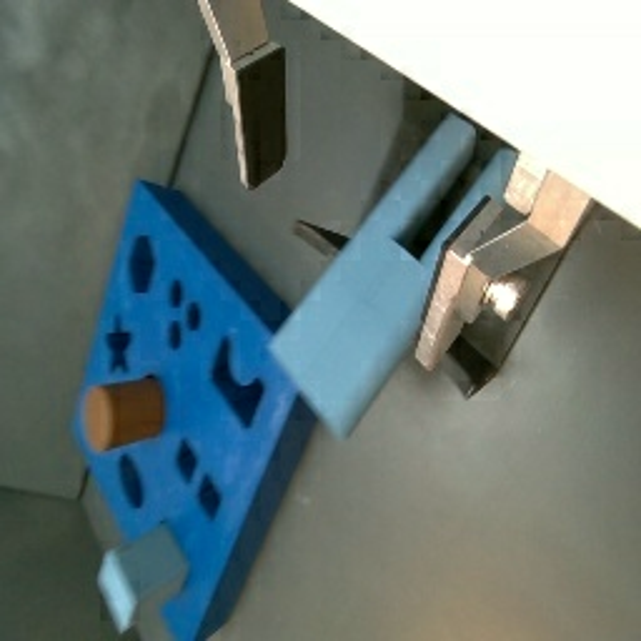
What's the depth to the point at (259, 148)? Approximately 16.8 cm
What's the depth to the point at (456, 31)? Approximately 6.8 cm
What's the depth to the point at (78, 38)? Approximately 34.9 cm
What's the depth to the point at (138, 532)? Approximately 36.5 cm
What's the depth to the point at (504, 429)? Approximately 23.9 cm
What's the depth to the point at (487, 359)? Approximately 23.7 cm
